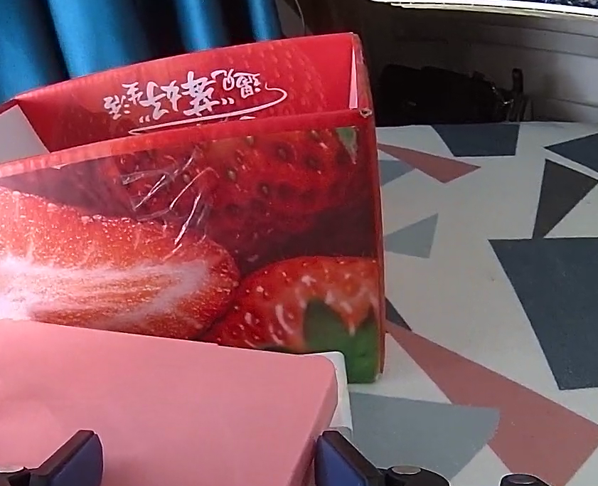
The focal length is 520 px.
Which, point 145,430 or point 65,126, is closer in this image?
point 145,430

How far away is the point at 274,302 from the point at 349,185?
6.2 cm

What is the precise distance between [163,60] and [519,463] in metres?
0.362

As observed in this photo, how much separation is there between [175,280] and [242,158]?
0.065 metres

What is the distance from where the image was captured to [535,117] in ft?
3.186

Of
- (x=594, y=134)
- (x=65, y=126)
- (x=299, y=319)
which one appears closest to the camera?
(x=299, y=319)

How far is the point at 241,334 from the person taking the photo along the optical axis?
0.235 metres

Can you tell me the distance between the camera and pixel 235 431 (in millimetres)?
140

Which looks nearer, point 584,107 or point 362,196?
point 362,196

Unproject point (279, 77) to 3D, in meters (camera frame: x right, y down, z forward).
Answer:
(-0.011, -0.125, 0.389)

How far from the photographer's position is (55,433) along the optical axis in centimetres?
14.5

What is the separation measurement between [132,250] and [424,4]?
426 millimetres

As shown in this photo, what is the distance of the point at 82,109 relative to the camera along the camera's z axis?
16.33 inches

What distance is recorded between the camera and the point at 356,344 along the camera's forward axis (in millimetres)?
231

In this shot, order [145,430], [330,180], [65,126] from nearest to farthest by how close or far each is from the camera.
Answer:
[145,430] → [330,180] → [65,126]

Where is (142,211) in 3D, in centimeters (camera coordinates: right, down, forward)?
(-6.2, -1.3, 20.8)

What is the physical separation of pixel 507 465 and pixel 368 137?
0.138 meters

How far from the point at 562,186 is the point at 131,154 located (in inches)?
13.83

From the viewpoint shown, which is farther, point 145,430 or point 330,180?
point 330,180

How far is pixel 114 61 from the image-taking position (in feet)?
1.796

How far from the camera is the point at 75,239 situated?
0.713ft

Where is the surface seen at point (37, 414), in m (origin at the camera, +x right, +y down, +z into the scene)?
(-0.085, 0.055, 0.152)

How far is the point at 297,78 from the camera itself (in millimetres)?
388
